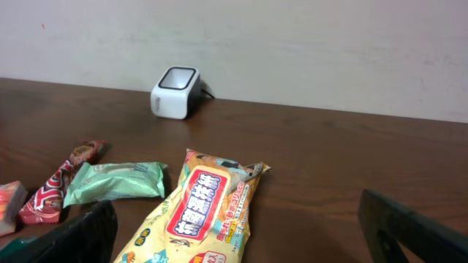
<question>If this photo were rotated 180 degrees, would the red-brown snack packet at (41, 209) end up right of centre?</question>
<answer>yes</answer>
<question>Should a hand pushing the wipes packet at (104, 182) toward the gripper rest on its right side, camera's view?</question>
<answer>no</answer>
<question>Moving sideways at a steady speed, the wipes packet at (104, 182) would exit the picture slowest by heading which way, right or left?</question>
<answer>right</answer>
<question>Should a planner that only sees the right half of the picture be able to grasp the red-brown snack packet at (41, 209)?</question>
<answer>no</answer>
